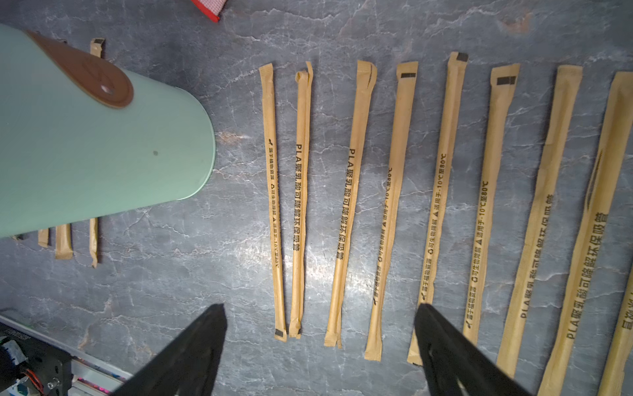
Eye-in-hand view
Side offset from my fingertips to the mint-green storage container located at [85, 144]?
4.8 inches to the left
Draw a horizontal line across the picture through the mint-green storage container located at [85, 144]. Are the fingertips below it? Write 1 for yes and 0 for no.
1
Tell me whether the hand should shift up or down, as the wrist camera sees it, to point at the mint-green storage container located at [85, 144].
up
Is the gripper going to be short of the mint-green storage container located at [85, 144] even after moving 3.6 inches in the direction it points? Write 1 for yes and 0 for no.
0
